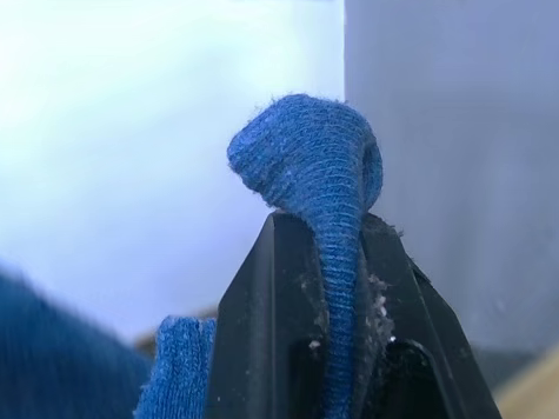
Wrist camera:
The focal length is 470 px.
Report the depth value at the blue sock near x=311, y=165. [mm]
Approximately 85mm.
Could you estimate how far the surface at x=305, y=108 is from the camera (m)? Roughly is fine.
Approximately 0.09m.
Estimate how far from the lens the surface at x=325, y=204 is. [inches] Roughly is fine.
Approximately 3in.
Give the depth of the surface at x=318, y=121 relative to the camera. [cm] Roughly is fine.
Approximately 9cm.
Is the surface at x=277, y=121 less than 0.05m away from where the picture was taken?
No.
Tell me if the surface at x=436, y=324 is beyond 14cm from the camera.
No.
